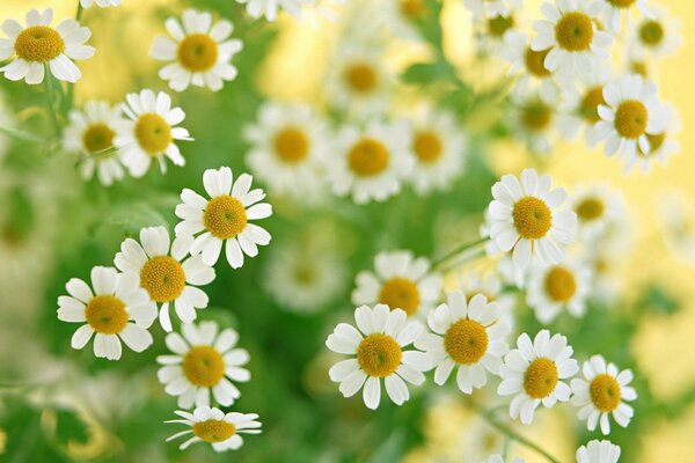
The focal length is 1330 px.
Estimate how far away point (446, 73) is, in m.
0.311
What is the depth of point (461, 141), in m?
0.344
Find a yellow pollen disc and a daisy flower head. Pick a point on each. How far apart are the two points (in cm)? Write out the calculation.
Yellow pollen disc: pixel (38, 44), depth ≈ 25.9 cm
Daisy flower head: pixel (378, 354), depth ≈ 25.6 cm
Difference across the image ≈ 9.0 cm
Depth difference = 25.9 − 25.6 = 0.3 cm
Straight-line distance = √(difference across the image² + depth difference²) = √(9.0² + 0.3²) = 9.0 cm
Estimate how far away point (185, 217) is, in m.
0.249
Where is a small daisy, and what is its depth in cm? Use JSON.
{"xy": [167, 272], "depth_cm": 24.9}
